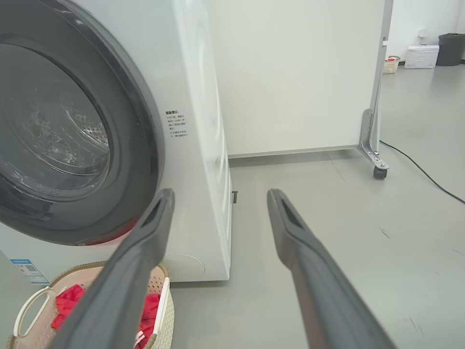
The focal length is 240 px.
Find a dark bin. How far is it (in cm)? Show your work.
Location: (451, 48)
Edges: (452, 65), (455, 33)
Size in pixels = sqrt((455 - 452)^2 + (65 - 33)^2) = 32 px
Real size: about 27.9 cm
Depth = focal length * real size / size in pixels = 240 * 27.9 / 32 = 209.2 cm
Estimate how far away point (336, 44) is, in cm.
78.2
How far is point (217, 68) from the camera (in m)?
0.866
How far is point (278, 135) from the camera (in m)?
0.992
